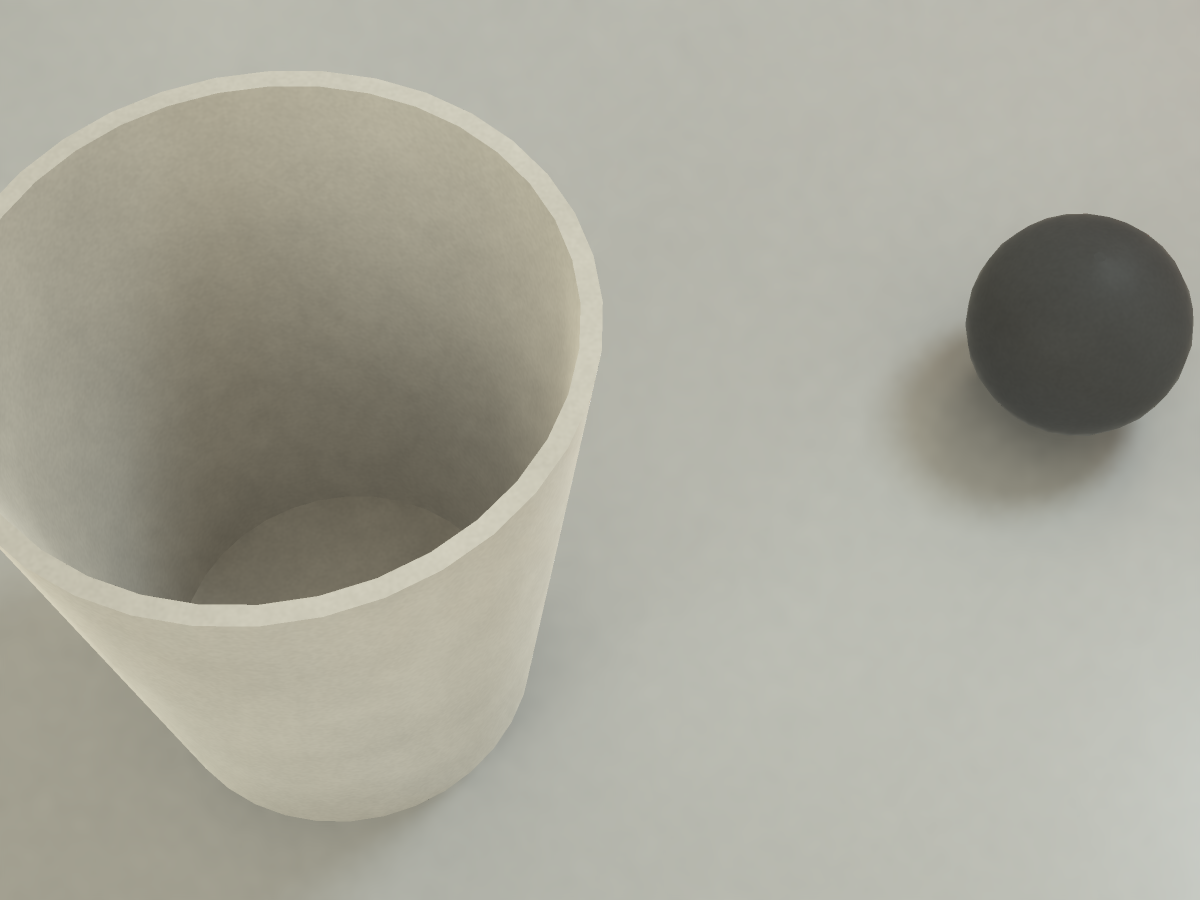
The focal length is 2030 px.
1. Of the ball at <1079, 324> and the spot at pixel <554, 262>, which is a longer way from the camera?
the ball at <1079, 324>
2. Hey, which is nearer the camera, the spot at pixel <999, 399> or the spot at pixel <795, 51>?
the spot at pixel <999, 399>
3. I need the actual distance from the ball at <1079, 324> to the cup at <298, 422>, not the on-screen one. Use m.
0.135 m
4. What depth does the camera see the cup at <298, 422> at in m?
0.349 m
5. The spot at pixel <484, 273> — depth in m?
0.307 m
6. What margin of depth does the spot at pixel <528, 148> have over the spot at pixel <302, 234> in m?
0.098 m
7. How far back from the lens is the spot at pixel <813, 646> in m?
0.353 m
